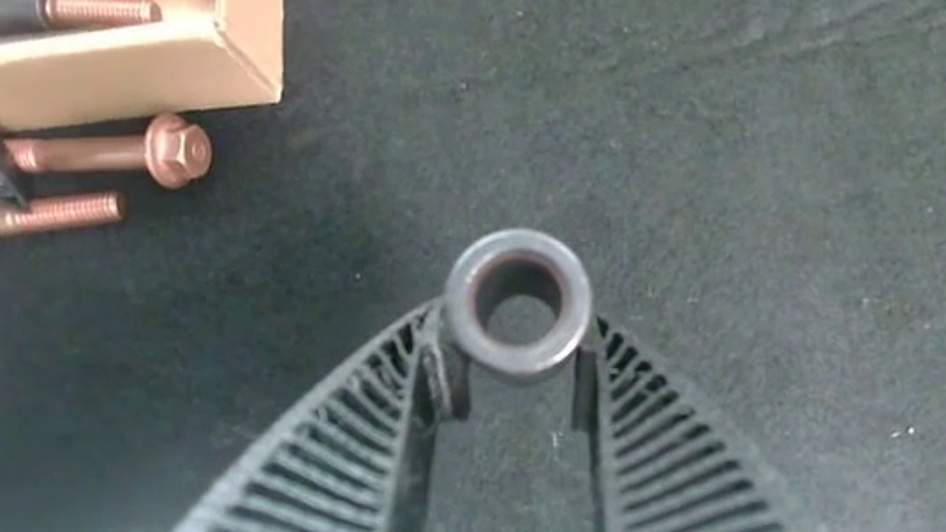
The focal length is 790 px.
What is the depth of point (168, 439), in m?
0.214
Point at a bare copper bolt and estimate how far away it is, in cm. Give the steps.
Pixel: (173, 150)
Opposite edges: (7, 151), (212, 151)
Size in the image = 212 - 7 = 205 px
True size ~ 5.8 cm
Distance = focal length * true size / size in the image = 790 * 5.8 / 205 = 22.4 cm
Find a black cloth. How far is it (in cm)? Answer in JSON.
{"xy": [763, 46], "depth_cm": 23.1}
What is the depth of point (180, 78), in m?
0.213
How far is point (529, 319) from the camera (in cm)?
20.6
